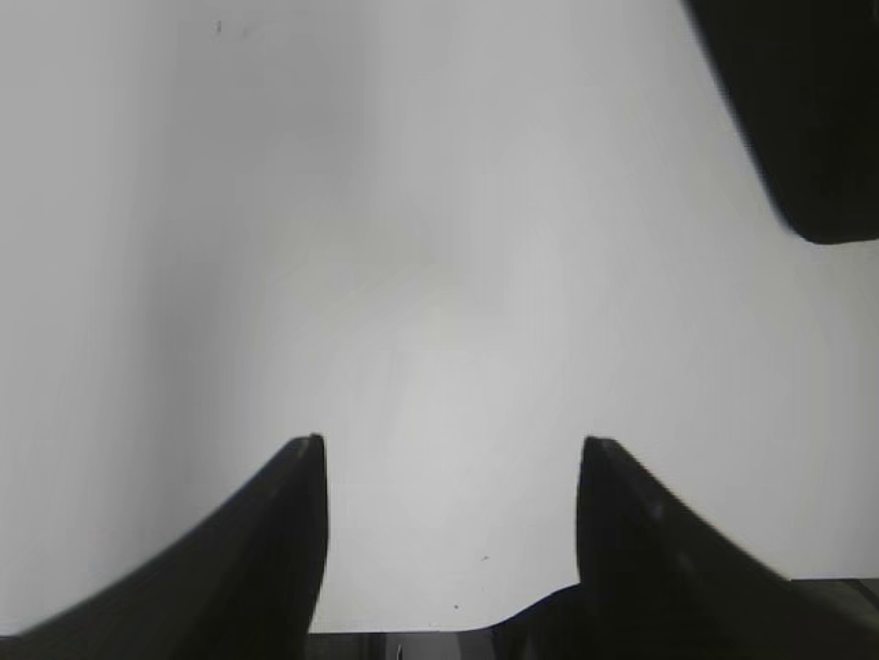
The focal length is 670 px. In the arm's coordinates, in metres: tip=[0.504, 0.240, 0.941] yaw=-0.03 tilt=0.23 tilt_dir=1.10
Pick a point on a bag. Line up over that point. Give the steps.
Bag: at (809, 110)
Going straight down, the gripper lands at: (409, 321)
Gap right in the picture ≈ 0.149 m
Gap up in the picture ≈ 0.082 m
Picture right, in the arm's axes = (cos(yaw), sin(yaw)) = (cos(-0.03), sin(-0.03)) = (1.000, -0.030)
Picture up, in the arm's axes = (-sin(yaw), cos(yaw)) = (0.030, 1.000)
Move = gap right × picture right + gap up × picture up = 0.149 × (1.000, -0.030) + 0.082 × (0.030, 1.000) = (0.151, 0.078) m
Goal = tip + move = (0.504, 0.240) + (0.151, 0.078) = (0.655, 0.318) m
Length of the move = √(0.151² + 0.078²) = 0.170 m
Lined up before the move (within 0.02 m)? 0.170 ≥ 0.02, so no
